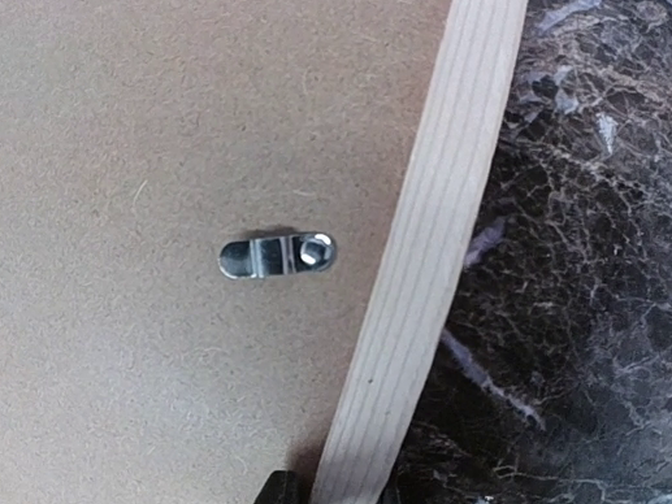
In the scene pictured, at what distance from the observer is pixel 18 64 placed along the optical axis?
10.4 centimetres

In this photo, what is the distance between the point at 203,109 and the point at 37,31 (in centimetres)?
7.0

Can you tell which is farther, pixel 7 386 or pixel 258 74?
pixel 7 386

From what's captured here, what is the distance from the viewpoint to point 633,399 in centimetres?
8.7

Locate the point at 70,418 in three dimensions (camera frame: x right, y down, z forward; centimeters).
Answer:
(-7.6, 4.7, 10.6)

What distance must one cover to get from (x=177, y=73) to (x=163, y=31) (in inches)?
0.51

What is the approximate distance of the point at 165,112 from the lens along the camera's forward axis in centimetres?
9.5

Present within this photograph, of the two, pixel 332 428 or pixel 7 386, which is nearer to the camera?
pixel 332 428

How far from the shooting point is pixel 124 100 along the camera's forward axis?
0.317ft

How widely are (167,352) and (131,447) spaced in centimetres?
3.2

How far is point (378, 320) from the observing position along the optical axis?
0.086 meters

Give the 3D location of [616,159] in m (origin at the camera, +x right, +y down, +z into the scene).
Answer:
(0.063, -0.021, 0.086)

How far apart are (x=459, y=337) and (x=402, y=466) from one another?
36 millimetres

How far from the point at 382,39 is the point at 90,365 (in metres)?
0.107

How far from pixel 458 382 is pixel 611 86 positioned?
7.8 cm

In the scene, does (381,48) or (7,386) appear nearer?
(381,48)

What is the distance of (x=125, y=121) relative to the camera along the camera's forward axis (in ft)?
0.317

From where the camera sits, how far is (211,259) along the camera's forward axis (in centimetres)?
9.5

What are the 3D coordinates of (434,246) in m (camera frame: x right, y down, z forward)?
(0.019, -0.001, 0.083)

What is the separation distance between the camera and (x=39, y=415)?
0.357 feet

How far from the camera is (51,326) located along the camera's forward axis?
105 mm
